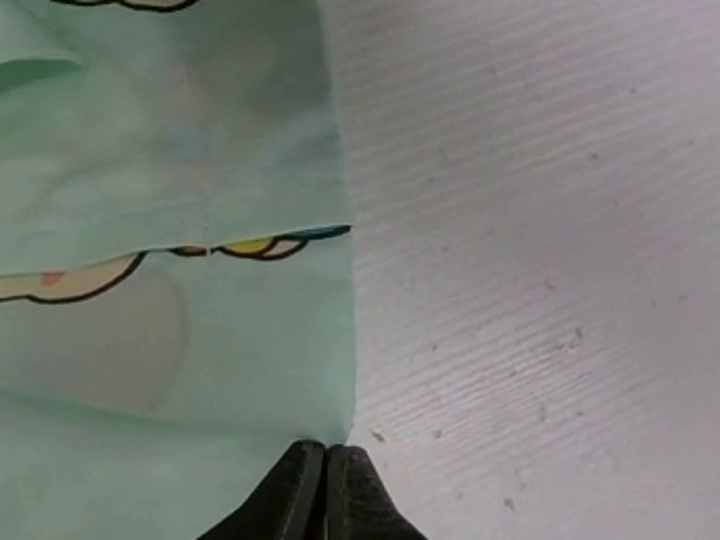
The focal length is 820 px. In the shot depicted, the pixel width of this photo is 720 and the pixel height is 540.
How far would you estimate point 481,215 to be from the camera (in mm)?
229

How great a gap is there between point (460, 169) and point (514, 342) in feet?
0.173

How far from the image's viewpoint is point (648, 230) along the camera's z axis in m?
0.241

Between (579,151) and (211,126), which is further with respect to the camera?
(579,151)

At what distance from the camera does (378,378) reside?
23.1cm

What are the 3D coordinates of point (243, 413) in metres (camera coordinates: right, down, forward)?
(-0.033, 0.040, 0.224)

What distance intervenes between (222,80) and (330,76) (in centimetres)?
2.7

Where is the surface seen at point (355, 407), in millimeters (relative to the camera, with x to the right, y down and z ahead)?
(-1, 40, 231)

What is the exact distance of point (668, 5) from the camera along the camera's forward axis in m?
0.231

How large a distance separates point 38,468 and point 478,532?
0.132m

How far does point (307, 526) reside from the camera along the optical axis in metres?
0.111

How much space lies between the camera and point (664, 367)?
0.823 feet

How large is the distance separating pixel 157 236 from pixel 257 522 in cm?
12.5

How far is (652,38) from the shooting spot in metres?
0.231

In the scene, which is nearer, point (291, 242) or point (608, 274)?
point (291, 242)

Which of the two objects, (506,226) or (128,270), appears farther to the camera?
(506,226)

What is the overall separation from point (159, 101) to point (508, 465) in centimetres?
14.4

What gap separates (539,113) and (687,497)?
0.135 metres

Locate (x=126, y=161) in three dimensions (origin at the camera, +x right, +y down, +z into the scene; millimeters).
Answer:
(-58, -26, 206)

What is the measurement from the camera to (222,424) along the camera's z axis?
223 mm

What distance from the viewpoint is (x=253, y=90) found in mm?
210
